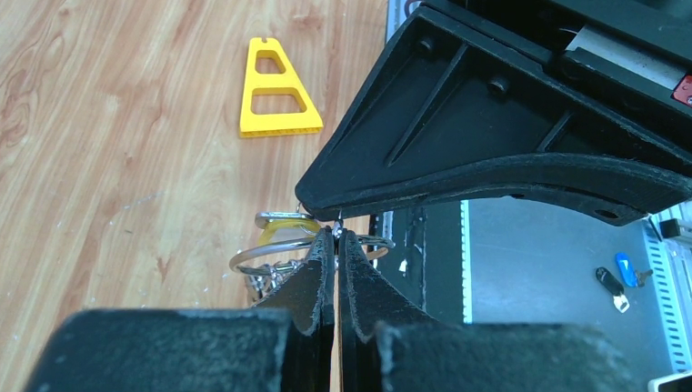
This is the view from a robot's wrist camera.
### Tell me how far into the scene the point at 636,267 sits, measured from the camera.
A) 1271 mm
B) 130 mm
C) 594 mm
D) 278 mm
C)

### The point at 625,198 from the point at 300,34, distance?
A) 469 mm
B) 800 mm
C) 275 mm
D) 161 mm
A)

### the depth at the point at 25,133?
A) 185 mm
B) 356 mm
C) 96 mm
B)

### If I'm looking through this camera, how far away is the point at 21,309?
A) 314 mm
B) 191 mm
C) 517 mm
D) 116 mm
A)

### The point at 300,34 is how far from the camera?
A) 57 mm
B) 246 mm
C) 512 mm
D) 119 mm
C)

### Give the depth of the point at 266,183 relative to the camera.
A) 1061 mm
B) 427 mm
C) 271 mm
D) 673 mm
B)

